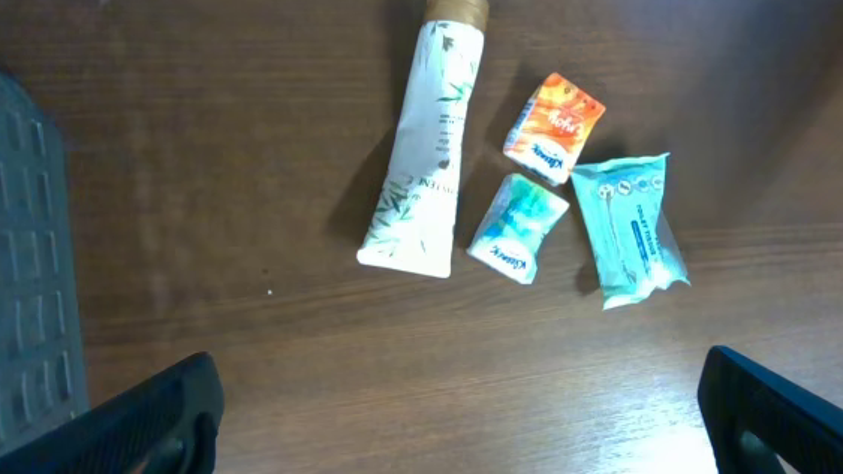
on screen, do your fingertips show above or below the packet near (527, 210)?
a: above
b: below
b
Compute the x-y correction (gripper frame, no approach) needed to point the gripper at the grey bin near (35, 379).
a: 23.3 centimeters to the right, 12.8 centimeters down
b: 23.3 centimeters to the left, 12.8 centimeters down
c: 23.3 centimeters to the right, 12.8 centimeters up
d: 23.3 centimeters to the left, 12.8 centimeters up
b
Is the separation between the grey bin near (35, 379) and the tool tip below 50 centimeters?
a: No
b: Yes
b
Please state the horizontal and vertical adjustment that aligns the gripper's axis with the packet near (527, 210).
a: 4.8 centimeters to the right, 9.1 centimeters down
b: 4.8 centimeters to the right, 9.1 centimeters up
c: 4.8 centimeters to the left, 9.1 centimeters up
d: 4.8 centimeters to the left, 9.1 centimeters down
a
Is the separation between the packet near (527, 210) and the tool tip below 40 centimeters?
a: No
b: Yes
b
